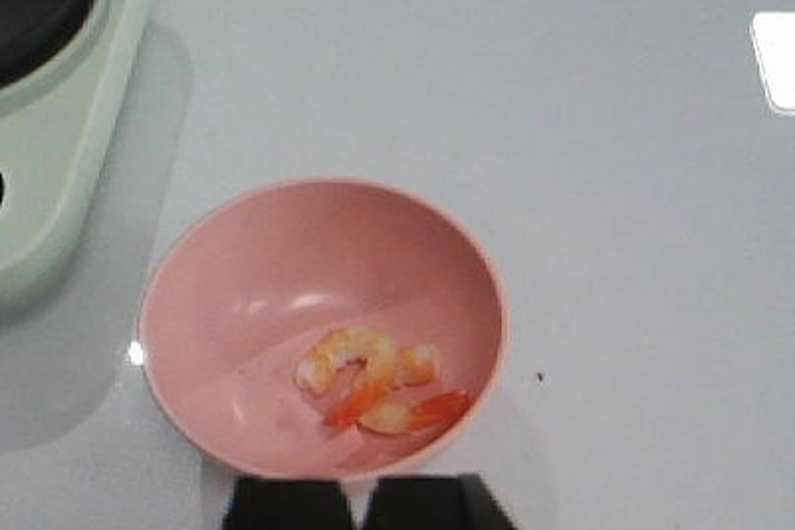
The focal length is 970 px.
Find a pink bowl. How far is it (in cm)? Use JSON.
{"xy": [296, 261], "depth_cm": 40.9}
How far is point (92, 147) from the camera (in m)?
0.419
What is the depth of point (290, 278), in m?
0.411
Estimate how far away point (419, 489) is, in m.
0.113
